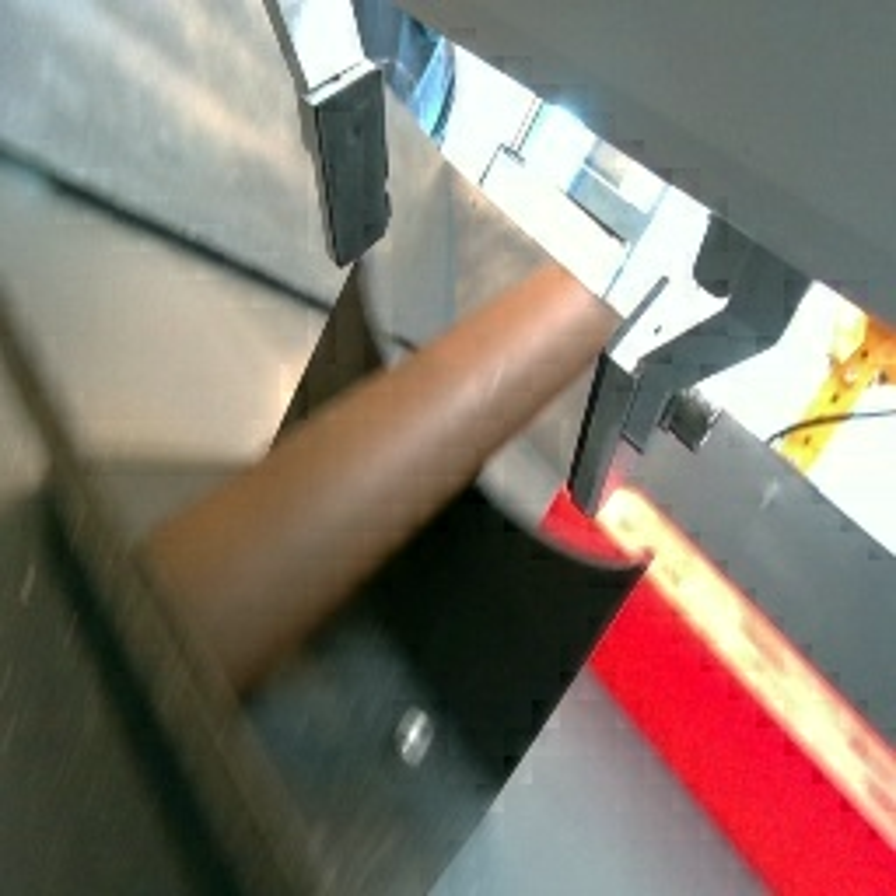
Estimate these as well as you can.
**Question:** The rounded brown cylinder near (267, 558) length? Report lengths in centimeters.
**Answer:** That's around 14.1 cm.

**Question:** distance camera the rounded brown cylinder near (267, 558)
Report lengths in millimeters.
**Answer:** I'd estimate 112 mm.

